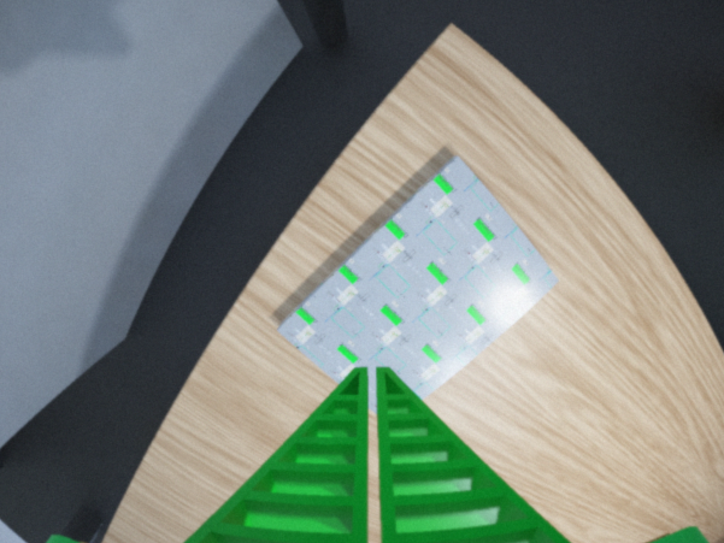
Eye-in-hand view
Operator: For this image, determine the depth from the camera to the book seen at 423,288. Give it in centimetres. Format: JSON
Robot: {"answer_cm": 36.3}
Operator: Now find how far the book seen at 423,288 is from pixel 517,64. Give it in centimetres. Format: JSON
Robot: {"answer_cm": 97.0}
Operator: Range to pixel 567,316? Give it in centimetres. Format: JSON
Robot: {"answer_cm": 38.8}
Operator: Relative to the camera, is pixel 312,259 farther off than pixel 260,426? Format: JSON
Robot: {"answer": false}
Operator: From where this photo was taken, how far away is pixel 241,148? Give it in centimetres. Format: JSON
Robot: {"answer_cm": 104.6}
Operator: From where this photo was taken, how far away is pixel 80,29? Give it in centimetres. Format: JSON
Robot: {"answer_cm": 28.7}
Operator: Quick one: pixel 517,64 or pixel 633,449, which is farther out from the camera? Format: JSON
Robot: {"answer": "pixel 517,64"}
